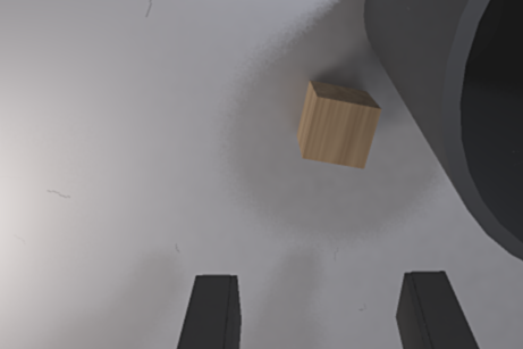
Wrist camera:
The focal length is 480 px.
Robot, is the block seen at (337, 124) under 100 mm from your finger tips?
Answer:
yes
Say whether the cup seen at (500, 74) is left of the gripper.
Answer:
no
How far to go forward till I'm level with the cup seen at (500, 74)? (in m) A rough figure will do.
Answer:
0.06
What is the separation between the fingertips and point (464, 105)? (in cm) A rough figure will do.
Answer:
8
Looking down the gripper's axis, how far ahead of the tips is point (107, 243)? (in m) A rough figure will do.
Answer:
0.06
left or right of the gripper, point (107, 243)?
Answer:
left
